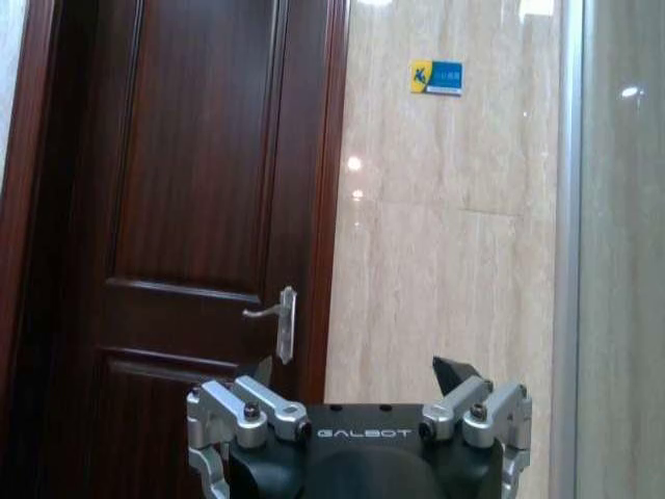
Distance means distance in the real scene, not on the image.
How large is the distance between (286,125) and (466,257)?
0.51 metres

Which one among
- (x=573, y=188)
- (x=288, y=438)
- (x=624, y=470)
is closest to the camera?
(x=288, y=438)

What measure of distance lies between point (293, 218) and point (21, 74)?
706 mm

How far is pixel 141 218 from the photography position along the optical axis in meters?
0.90

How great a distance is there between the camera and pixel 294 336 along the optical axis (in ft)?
2.73

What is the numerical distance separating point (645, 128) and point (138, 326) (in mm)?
1167

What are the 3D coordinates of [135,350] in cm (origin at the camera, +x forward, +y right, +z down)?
(86.9, -51.5, 18.5)

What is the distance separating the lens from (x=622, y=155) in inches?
26.02

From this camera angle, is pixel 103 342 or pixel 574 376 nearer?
pixel 574 376

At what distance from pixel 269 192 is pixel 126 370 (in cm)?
50.4

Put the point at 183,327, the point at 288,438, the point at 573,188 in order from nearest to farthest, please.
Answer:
the point at 288,438 < the point at 573,188 < the point at 183,327

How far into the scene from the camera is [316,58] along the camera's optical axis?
88.4cm

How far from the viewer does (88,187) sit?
2.983ft

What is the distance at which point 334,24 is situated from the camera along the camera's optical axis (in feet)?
2.60

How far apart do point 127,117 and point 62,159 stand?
0.567ft

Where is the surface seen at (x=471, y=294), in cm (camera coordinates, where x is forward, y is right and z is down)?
(72.1, 29.0, 6.3)

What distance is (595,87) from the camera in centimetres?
72.0

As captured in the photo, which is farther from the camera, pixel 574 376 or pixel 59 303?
pixel 59 303

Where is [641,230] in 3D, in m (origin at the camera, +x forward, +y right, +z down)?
(0.627, 0.571, -0.035)

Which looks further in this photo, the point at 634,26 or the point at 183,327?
the point at 183,327

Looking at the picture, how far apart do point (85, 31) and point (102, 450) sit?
0.83m

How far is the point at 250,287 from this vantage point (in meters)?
0.86

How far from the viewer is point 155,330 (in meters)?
0.87
